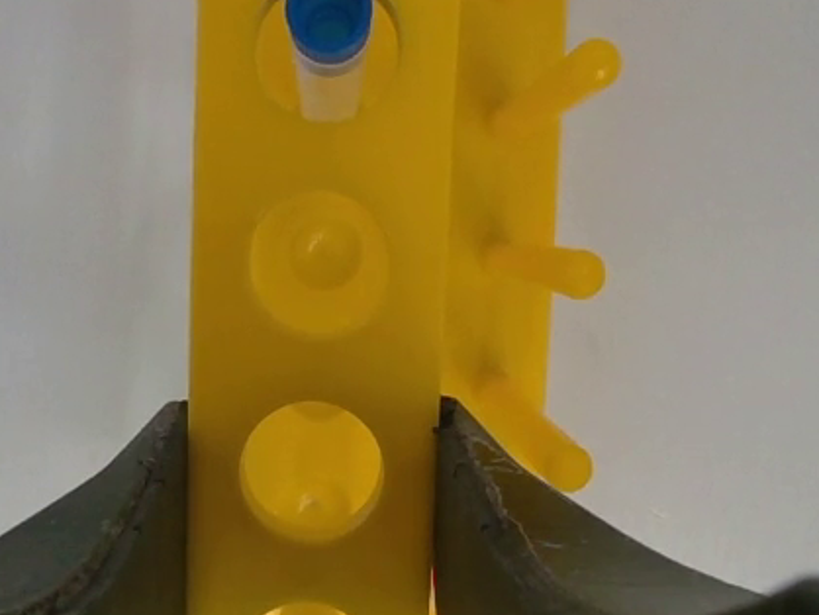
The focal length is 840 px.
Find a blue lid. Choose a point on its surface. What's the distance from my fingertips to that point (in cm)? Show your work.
Where the fingertips would meet: at (314, 418), depth: about 14.9 cm
Blue lid: at (328, 2), depth: about 10.6 cm
Ahead = object depth - fingertip depth = 10.6 - 14.9 = -4.3 cm
Right of the fingertips: about 0.2 cm
Down from the fingertips: about -5.8 cm
Total distance = sqrt(ahead^2 + right^2 + down^2) = sqrt((-4.3)^2 + 0.2^2 + (-5.8)^2) = 7.2 cm
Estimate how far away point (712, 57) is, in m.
0.211
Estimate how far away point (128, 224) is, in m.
0.218
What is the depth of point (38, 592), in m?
0.069
